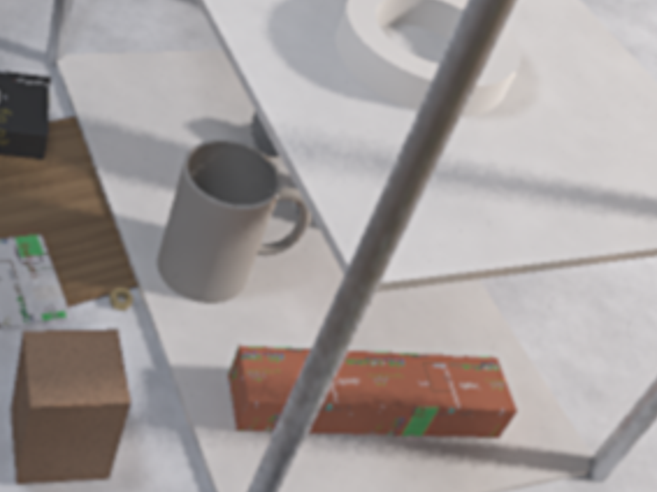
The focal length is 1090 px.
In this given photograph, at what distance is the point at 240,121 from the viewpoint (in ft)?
3.348

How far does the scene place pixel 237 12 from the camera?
2.237 ft

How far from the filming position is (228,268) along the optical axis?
0.826m

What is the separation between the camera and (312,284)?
0.901 metres

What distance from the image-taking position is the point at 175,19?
1120 mm

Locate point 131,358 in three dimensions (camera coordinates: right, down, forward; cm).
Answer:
(-14.6, 8.3, 80.2)

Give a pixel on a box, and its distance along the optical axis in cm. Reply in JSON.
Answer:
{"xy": [68, 404], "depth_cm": 65.3}

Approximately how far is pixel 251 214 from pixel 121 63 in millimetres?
319

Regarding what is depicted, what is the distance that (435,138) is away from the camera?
0.467 meters

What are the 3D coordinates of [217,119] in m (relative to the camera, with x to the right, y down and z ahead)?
(-0.104, -0.119, 1.013)

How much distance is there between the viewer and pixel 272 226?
93.5cm

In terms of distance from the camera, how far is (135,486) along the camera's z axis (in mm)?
731
